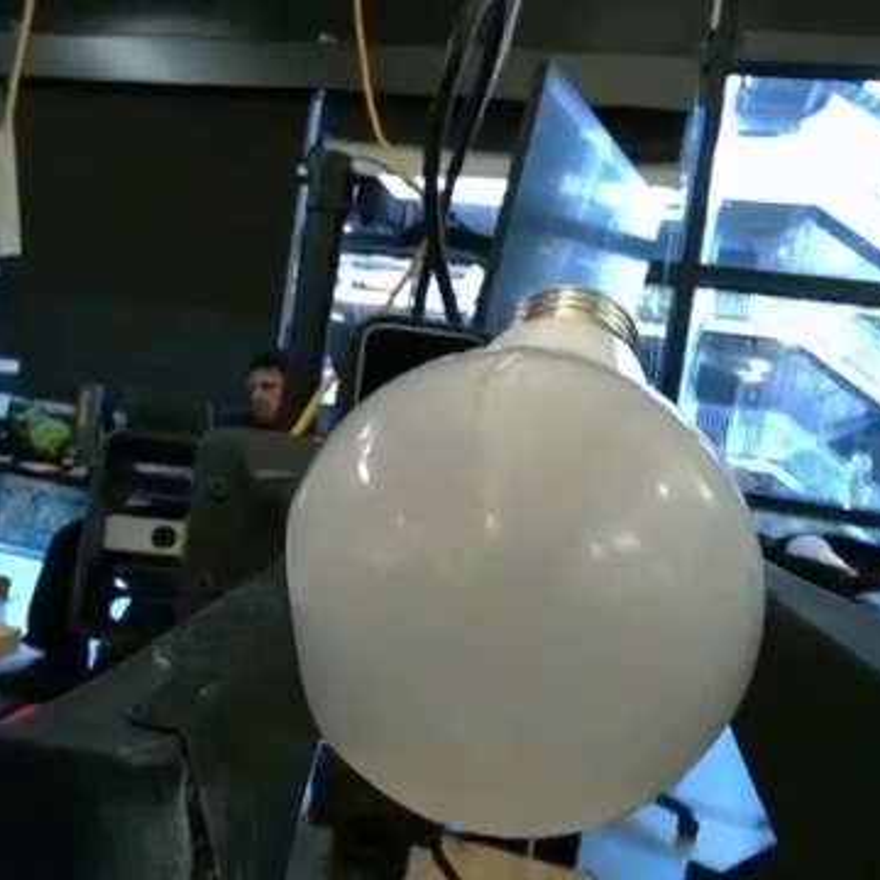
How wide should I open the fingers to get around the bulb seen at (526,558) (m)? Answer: The bulb seen at (526,558): about 0.053 m.
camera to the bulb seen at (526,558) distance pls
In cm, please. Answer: Estimated at 8.0 cm.
